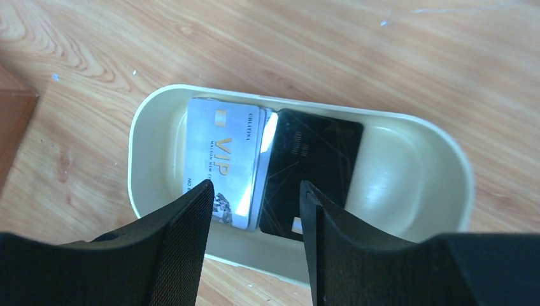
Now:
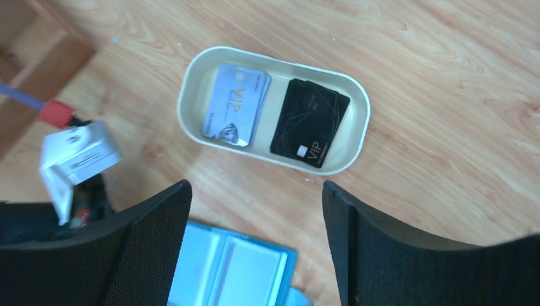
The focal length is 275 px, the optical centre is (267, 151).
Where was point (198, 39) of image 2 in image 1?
[157, 61]
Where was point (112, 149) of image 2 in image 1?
moved
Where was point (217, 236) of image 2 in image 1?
out of view
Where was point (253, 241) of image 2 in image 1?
out of view
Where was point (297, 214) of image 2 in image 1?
out of view
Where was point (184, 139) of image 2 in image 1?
hidden
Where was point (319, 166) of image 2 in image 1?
hidden
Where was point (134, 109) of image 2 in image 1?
[97, 173]
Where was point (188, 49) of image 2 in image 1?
[146, 78]
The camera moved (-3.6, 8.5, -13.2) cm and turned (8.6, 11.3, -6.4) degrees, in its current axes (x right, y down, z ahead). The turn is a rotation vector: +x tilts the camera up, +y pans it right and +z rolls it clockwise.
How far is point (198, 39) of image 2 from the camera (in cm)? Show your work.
Same point in image 1: (157, 61)
Lens distortion: small
Without the rotation = (157, 61) rotated by (-8.6, -11.3, 6.4) degrees = (104, 83)
Disparity in x = 104 - 198 = -94 px
Pixels from centre = 104 - 267 = -163 px
Depth = (focal length * move right - pixels from centre * move ahead) / disparity = (275 * (-3.6) - (-163) * (-13.2)) / (-94) = (-990 - 2151.6) / (-94) = -3141.6 / (-94) = 33.4 cm
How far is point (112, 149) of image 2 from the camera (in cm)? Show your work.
Same point in image 1: it moved, so can't triangulate
Estimated depth: about 22.1 cm
